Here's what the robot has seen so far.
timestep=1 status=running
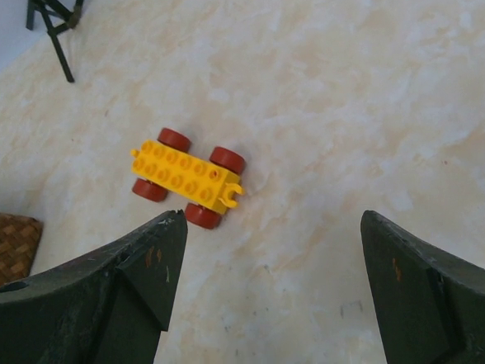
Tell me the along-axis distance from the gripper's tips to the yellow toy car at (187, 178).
3.7 in
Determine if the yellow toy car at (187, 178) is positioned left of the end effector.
yes
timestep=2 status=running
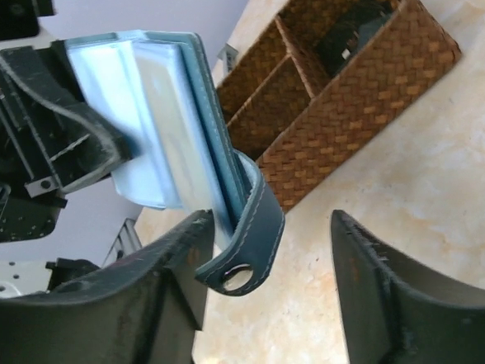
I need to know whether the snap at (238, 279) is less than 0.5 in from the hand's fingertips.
no
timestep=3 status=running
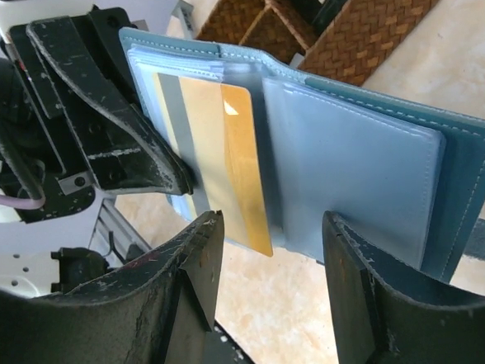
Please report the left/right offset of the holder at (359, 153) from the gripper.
right: 1.2 in
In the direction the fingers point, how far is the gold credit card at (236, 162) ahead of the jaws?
0.6 in
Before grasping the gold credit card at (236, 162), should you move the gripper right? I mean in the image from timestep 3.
no
